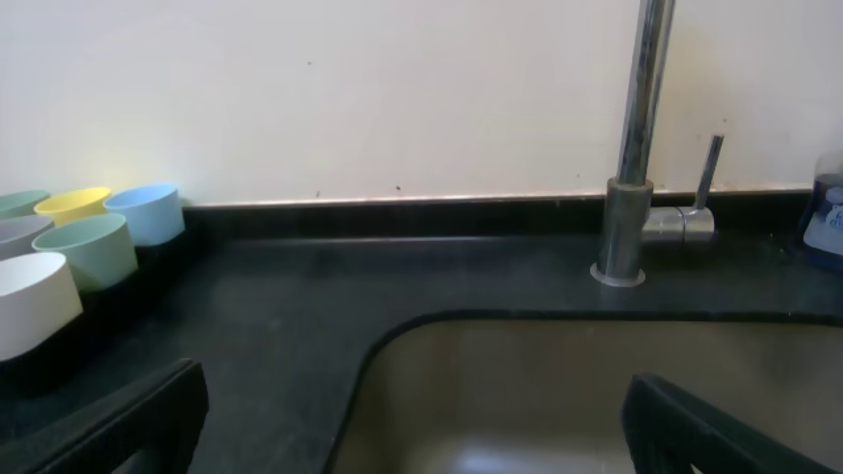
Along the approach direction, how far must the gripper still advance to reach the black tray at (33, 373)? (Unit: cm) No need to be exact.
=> Roughly 16 centimetres ahead of the tips.
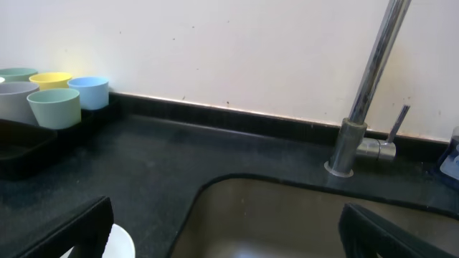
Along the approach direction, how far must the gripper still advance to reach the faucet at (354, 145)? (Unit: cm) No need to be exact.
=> Roughly 25 centimetres ahead of the tips.
